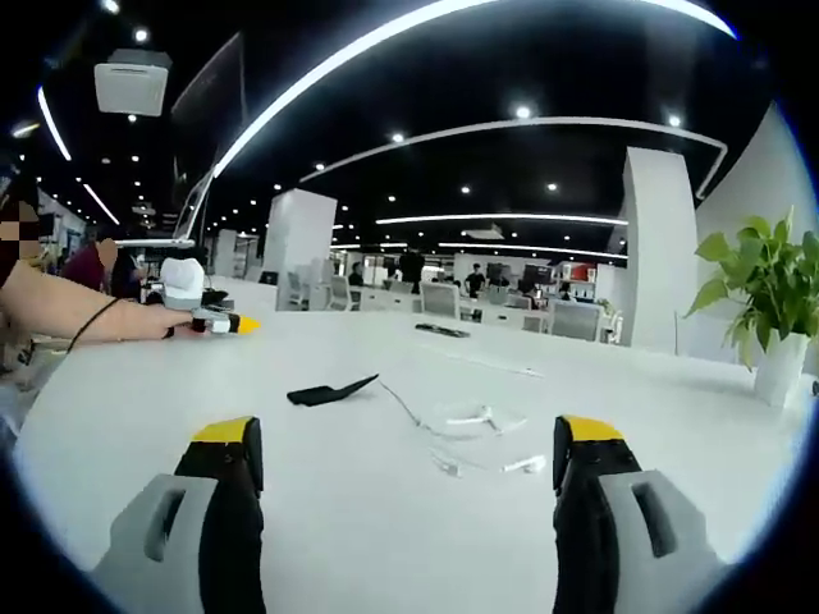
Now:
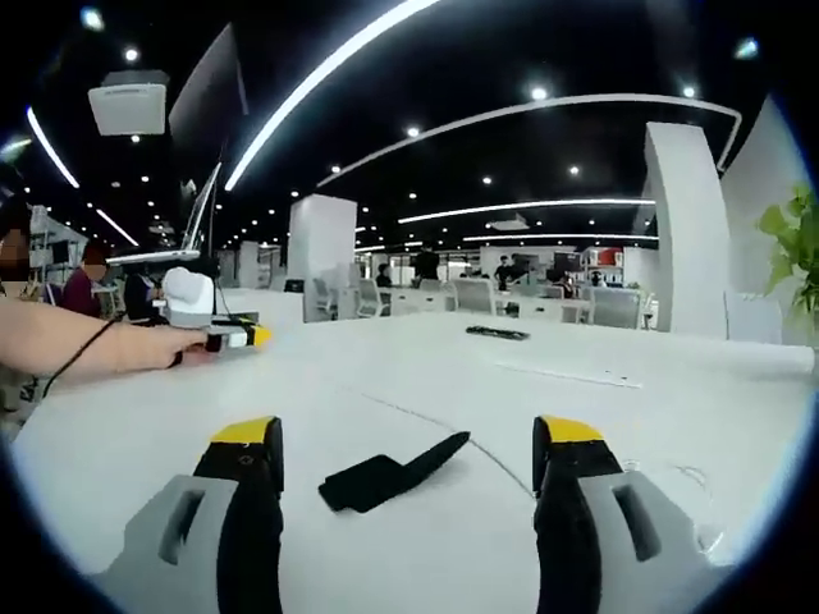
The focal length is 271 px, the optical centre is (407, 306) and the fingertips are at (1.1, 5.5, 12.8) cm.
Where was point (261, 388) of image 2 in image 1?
[242, 367]
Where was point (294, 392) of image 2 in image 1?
[272, 371]
